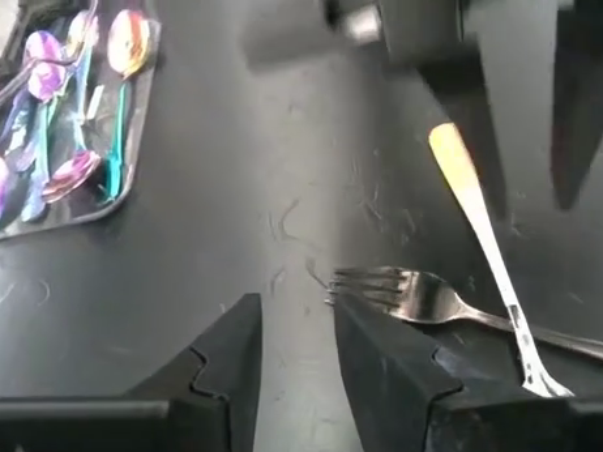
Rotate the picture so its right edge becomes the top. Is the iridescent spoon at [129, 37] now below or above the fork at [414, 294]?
Below.
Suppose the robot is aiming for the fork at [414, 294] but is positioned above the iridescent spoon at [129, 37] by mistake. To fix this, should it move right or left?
Right.
